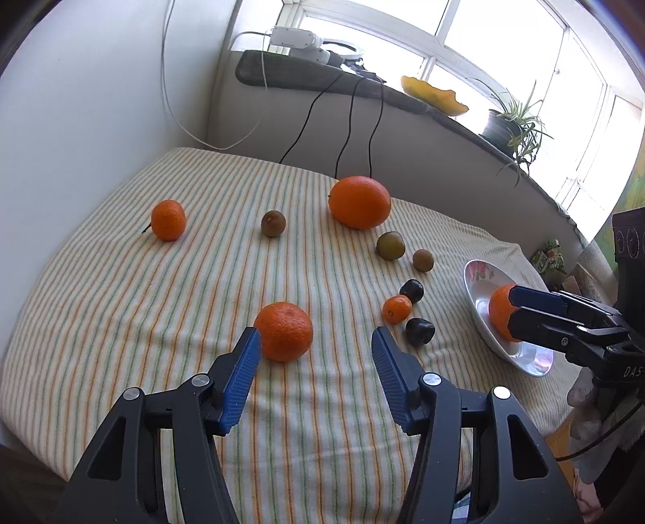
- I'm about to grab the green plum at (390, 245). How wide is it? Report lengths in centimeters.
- 3.4 cm
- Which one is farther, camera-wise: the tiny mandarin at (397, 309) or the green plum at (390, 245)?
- The green plum
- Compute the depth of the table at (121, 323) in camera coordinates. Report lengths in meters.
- 0.127 m
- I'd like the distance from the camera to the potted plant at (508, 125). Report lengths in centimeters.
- 40.7 cm
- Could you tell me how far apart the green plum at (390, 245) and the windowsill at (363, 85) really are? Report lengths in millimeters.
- 376 mm
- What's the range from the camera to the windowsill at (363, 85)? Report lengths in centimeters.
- 40.0 cm
